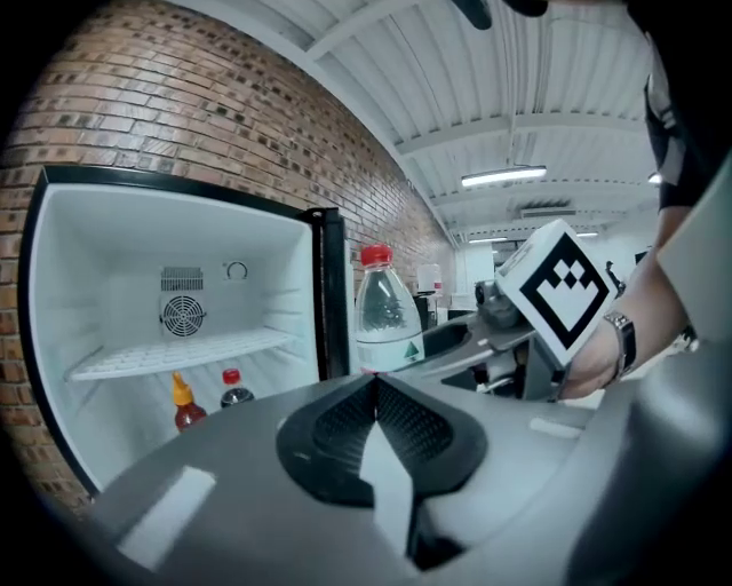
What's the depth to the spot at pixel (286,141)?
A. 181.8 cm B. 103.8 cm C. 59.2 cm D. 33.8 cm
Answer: C. 59.2 cm
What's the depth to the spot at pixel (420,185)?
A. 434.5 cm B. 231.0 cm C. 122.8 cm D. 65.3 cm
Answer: B. 231.0 cm
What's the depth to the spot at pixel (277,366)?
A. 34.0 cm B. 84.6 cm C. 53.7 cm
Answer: A. 34.0 cm
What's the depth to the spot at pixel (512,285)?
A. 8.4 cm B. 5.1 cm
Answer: A. 8.4 cm
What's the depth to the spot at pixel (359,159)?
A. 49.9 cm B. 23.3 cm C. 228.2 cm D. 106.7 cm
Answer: D. 106.7 cm
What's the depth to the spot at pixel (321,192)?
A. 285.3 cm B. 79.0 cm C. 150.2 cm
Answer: B. 79.0 cm
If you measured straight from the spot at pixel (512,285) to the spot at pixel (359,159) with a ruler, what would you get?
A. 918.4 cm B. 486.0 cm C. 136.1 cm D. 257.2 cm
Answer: C. 136.1 cm
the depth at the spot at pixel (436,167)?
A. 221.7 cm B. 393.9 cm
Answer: A. 221.7 cm
